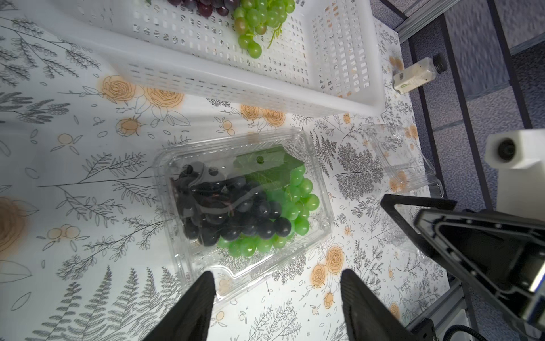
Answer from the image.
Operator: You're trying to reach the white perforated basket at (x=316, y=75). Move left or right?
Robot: Right
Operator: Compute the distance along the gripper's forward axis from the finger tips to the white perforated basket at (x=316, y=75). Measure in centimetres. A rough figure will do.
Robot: Approx. 31 centimetres
